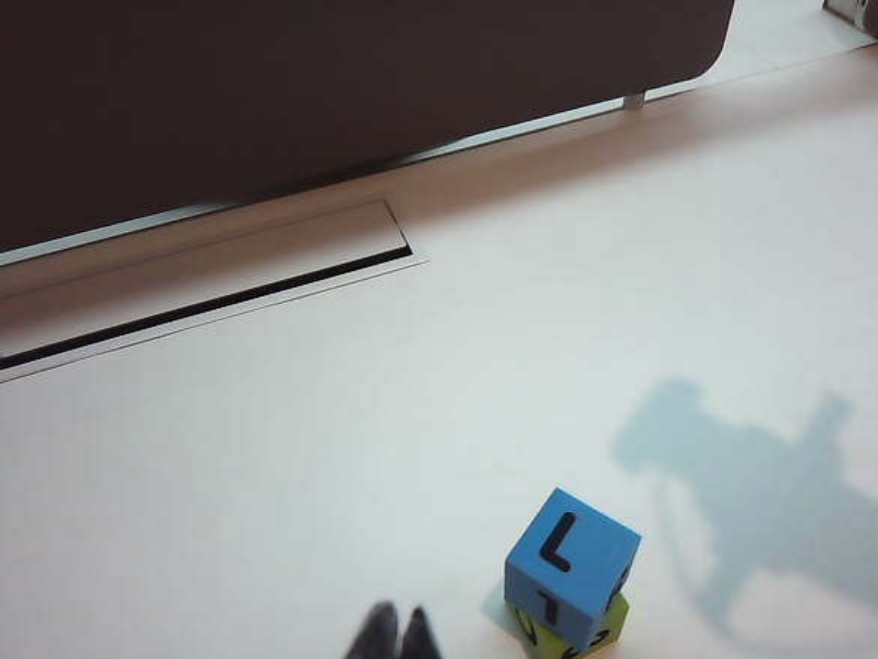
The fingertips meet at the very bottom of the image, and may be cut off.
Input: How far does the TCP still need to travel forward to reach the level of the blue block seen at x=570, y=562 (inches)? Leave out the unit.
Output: 7.2
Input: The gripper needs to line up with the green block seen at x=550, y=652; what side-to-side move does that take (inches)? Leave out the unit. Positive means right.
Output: 2.0
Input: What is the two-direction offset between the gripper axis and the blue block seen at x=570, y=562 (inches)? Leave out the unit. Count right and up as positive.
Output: 2.3, -6.7
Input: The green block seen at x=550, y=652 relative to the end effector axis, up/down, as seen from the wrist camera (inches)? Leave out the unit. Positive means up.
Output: -9.3
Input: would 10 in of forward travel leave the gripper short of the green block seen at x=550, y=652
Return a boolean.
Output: False
